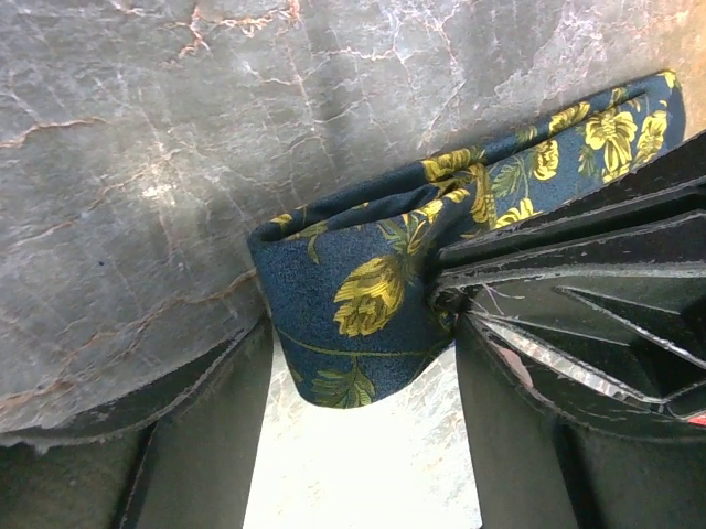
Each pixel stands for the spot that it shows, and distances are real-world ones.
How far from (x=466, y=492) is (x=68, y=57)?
0.870ft

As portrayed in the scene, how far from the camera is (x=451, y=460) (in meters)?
0.24

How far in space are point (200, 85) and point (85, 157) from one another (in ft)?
0.11

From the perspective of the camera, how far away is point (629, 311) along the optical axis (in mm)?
131

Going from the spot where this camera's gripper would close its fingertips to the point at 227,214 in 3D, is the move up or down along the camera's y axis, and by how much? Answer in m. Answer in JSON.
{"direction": "up", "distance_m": 0.033}

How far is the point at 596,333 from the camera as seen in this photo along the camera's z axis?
0.14 metres

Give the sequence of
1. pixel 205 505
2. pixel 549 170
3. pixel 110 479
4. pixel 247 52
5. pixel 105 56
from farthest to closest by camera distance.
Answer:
pixel 549 170
pixel 247 52
pixel 105 56
pixel 205 505
pixel 110 479

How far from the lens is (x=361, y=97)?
158 mm

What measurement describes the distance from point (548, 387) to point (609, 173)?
0.20m

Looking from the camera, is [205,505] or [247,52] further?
[247,52]

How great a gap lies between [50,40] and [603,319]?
0.15 metres

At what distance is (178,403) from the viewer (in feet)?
0.27

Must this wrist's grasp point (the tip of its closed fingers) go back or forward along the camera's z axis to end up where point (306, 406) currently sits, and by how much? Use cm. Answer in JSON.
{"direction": "forward", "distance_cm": 2.4}

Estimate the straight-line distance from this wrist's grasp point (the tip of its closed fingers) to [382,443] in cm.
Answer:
8.2

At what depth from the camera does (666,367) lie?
0.14 meters

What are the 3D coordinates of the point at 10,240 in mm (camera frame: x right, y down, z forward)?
(-76, -5, 107)

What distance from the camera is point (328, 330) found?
0.13m

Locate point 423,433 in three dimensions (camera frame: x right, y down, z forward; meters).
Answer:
(0.033, 0.080, 0.223)

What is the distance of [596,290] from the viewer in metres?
0.13

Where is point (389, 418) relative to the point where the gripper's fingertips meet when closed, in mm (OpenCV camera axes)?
(13, 47, 56)

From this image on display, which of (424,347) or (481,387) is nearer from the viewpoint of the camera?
(481,387)

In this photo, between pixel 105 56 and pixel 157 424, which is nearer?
pixel 157 424

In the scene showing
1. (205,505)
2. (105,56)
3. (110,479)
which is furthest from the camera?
(105,56)

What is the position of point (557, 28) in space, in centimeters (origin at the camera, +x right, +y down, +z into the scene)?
(9.6, -11.1, 21.9)

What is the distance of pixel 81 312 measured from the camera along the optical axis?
4.68 inches

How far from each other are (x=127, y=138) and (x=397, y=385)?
0.10 metres

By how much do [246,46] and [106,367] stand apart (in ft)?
0.31
